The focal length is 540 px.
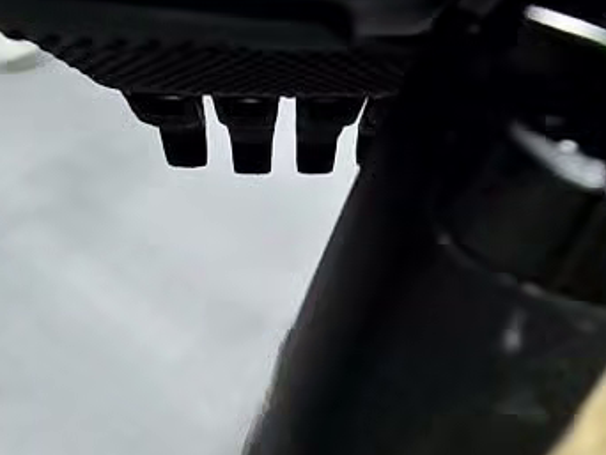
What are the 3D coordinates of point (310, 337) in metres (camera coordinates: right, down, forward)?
(0.001, 0.014, 0.069)

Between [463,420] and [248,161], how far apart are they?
109 millimetres

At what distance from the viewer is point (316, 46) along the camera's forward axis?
6.1cm

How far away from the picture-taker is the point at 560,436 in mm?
66

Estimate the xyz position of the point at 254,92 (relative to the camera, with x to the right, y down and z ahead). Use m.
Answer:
(-0.008, -0.021, 0.086)

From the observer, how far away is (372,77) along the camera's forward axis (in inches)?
2.79

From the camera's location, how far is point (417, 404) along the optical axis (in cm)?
6.3

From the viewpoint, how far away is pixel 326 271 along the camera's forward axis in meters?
0.067

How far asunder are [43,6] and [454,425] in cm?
6.5

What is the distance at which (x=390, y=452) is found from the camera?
0.221ft

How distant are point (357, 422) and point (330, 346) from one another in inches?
0.41

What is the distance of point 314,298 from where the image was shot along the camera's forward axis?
2.75 inches

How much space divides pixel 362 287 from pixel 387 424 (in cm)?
1.8

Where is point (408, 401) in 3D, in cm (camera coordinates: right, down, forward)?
(1.2, 2.0, 6.3)

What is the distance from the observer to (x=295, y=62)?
67 millimetres

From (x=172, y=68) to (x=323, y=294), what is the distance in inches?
1.49

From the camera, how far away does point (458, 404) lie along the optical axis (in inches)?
2.43
